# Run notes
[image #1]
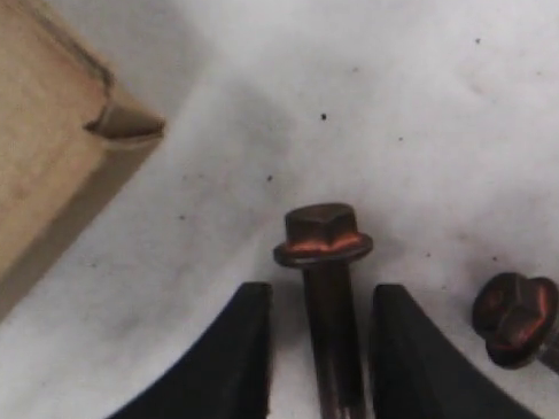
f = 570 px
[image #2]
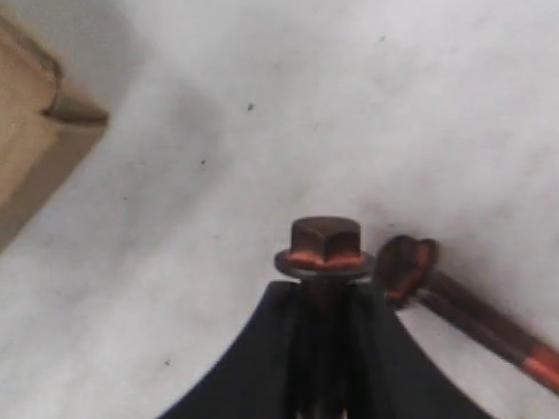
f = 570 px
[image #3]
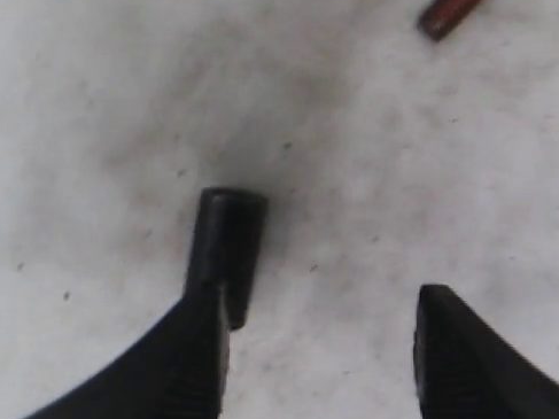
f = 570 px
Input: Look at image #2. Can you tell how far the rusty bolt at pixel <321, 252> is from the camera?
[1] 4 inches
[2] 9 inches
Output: [1] 4 inches
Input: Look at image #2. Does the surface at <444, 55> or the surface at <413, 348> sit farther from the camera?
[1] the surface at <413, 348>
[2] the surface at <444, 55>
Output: [2] the surface at <444, 55>
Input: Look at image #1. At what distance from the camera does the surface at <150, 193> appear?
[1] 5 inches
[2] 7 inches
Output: [1] 5 inches
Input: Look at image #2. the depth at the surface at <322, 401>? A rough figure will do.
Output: 4 inches
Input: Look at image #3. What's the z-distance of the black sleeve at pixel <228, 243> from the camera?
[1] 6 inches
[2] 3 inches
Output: [1] 6 inches
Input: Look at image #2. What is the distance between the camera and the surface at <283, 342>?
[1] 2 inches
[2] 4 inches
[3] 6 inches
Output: [2] 4 inches
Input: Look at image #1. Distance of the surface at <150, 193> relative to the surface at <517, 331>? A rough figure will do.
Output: 3 inches
